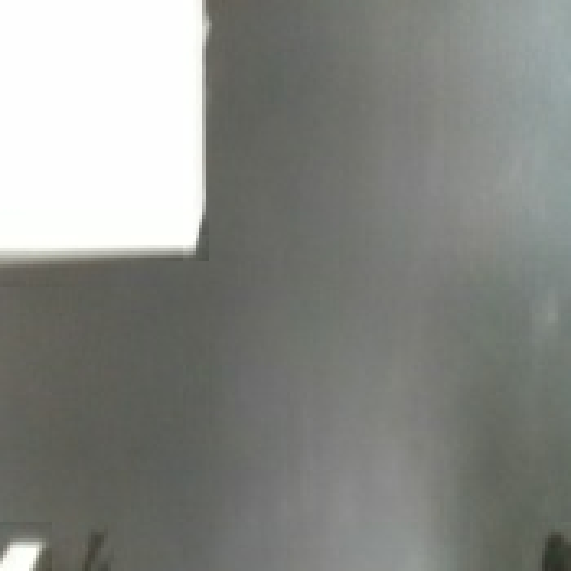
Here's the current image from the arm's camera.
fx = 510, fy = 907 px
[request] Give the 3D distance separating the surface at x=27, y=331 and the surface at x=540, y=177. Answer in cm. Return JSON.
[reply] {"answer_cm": 16.2}
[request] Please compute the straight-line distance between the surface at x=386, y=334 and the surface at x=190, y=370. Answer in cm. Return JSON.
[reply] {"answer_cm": 6.3}
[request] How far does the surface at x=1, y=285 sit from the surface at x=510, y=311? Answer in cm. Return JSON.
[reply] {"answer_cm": 15.9}
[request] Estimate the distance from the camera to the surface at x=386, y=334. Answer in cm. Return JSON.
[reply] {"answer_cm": 16.6}
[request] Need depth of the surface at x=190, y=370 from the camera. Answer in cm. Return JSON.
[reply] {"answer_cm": 16.0}
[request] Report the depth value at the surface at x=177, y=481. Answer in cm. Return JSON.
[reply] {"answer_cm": 16.3}
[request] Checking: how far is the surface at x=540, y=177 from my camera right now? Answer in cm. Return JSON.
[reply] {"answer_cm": 16.7}
